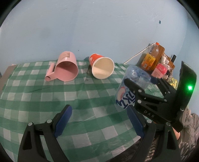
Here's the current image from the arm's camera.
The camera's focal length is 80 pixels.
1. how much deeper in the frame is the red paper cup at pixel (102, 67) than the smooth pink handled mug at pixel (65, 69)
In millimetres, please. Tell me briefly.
It's 64 mm deeper.
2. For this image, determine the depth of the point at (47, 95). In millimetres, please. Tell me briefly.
The point at (47, 95) sits about 173 mm away.
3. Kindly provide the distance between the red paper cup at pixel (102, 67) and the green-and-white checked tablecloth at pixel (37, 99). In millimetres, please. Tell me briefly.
About 276 mm, straight-line.
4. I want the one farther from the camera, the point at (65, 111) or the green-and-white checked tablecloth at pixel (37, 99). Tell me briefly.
The green-and-white checked tablecloth at pixel (37, 99).
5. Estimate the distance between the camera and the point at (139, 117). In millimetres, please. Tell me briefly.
About 75 mm from the camera.
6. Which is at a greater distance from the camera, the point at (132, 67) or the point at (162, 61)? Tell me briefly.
The point at (162, 61) is the farther one.
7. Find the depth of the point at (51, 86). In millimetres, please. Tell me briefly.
Its depth is about 200 mm.
